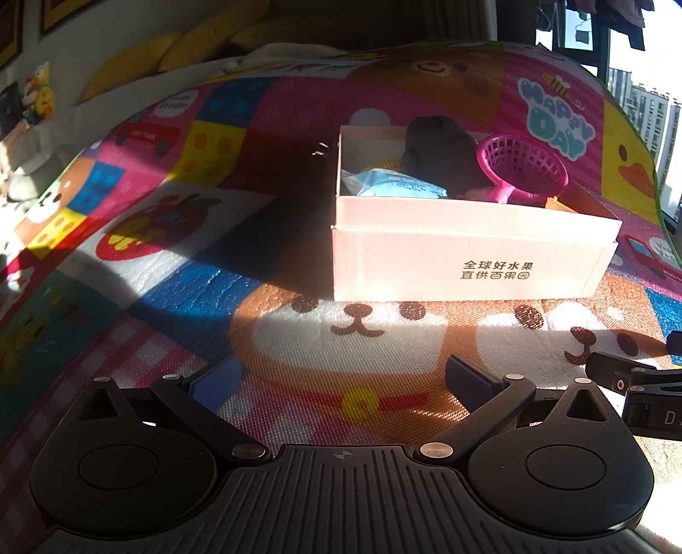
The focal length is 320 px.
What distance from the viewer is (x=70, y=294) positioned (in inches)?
7.72

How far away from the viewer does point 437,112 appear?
33.0 centimetres

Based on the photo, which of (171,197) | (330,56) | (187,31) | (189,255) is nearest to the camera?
(189,255)

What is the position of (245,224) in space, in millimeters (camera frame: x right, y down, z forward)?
(-85, -50, 275)

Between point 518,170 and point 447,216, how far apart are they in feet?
0.47

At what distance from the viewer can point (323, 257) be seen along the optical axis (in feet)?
0.76

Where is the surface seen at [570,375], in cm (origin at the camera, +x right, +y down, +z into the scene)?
(13.2, 5.5, 14.2)

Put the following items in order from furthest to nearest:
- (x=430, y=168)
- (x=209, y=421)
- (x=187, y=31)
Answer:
(x=187, y=31), (x=430, y=168), (x=209, y=421)

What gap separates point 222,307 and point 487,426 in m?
0.17

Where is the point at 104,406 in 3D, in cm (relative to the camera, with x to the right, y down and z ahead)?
(-7.2, 3.9, 7.2)

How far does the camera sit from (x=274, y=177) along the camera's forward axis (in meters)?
0.35

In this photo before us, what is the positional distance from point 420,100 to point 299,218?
213 mm

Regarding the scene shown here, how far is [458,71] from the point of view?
329 mm

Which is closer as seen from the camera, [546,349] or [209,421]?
[209,421]

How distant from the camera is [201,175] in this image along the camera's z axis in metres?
0.38

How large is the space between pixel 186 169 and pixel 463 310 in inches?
15.29

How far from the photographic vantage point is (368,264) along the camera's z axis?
17.5 cm

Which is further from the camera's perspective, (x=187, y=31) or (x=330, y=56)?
(x=187, y=31)

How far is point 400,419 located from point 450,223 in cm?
10.0

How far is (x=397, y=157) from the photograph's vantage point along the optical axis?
0.30m

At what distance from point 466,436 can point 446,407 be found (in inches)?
3.03

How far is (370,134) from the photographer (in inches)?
11.95

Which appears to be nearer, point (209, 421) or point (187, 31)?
point (209, 421)
